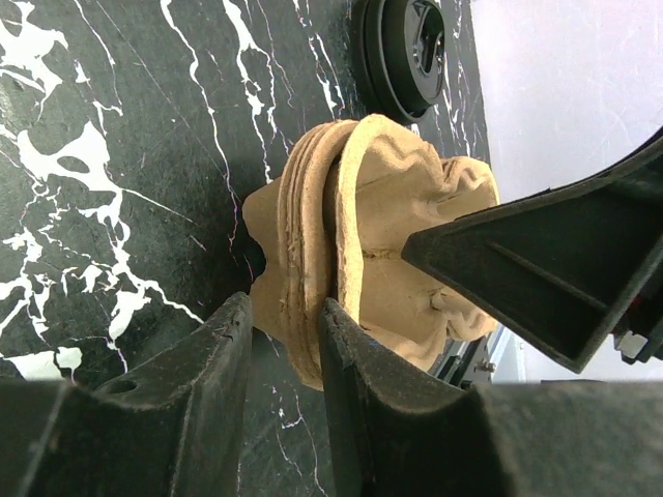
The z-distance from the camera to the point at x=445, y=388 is 7.8 cm.
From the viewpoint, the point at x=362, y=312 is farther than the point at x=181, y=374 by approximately 13.1 cm.
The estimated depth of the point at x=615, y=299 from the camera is 15.7 cm.
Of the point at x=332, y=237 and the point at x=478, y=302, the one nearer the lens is the point at x=332, y=237.
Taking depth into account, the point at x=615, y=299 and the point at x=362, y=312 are 9.8 cm apart.
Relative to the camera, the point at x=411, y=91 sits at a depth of 28.6 cm.
